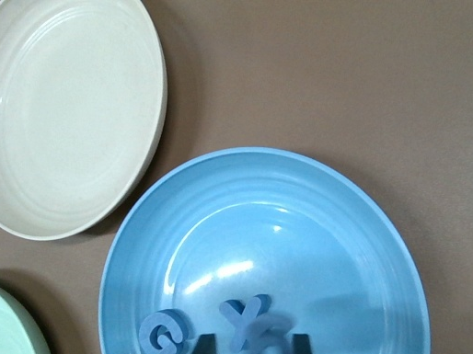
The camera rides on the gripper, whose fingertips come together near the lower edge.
**Question:** Is 0.05 m more than the distance from the fingertips to the blue plate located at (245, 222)?
**Answer:** No.

**Question:** Is 0.1 m more than the distance from the fingertips to the blue plus located at (239, 314)?
**Answer:** Yes.

